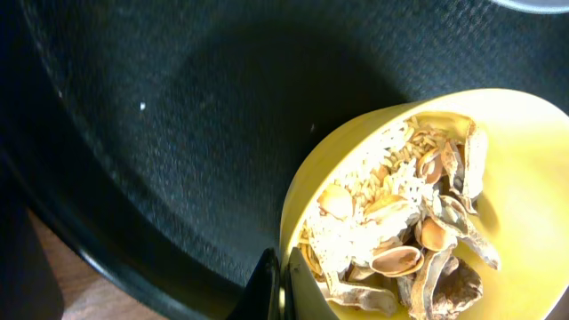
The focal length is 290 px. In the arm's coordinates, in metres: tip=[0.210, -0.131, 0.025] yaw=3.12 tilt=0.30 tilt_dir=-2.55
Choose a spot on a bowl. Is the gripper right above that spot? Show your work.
Bowl: at (522, 222)
Where the gripper would land: (262, 213)
Gap right in the picture ≈ 0.109 m
Gap up in the picture ≈ -0.001 m
Picture right, in the arm's axes = (cos(yaw), sin(yaw)) = (cos(3.12), sin(3.12)) = (-1.000, 0.022)
Picture up, in the arm's axes = (-sin(yaw), cos(yaw)) = (-0.022, -1.000)
Move = gap right × picture right + gap up × picture up = 0.109 × (-1.000, 0.022) + (-0.001) × (-0.022, -1.000) = (-0.109, 0.003) m
Target = tip + move = (0.210, -0.131) + (-0.109, 0.003) = (0.101, -0.128) m
Distance to move = √((-0.109)² + 0.003²) = 0.109 m
Lined up (within 0.02 m)? 0.109 ≥ 0.02, so no
